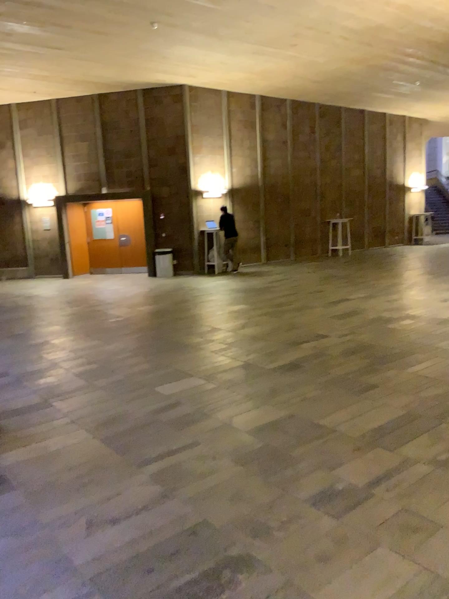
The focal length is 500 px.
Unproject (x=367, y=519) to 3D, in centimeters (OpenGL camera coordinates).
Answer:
(67, -105, -231)

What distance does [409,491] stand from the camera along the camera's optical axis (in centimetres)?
251

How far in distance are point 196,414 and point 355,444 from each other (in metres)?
1.17

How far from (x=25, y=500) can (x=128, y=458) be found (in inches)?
24.7

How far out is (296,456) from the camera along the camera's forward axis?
9.66 feet

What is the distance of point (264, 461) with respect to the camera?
2906 mm

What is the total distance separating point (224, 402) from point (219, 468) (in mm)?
1015

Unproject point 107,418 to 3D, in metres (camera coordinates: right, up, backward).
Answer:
(-0.85, -0.92, -3.65)

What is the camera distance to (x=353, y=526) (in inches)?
89.3

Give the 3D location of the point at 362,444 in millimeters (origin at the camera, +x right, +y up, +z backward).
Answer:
(848, -925, -3039)

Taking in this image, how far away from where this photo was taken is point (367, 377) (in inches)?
168

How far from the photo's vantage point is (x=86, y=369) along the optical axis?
192 inches

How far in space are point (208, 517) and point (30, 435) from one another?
1639 mm

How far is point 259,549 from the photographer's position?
2135 mm

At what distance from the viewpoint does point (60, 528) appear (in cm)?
234

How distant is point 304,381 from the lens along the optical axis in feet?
13.9
